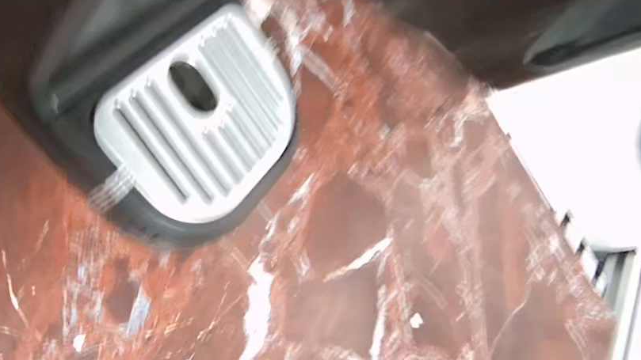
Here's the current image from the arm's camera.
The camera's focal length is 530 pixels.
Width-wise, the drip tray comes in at 7 centimeters.
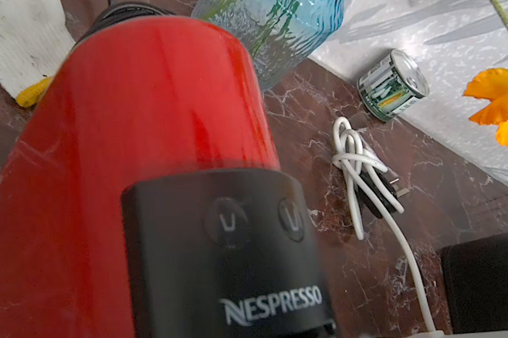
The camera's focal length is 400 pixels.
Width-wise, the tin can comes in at 9 centimeters.
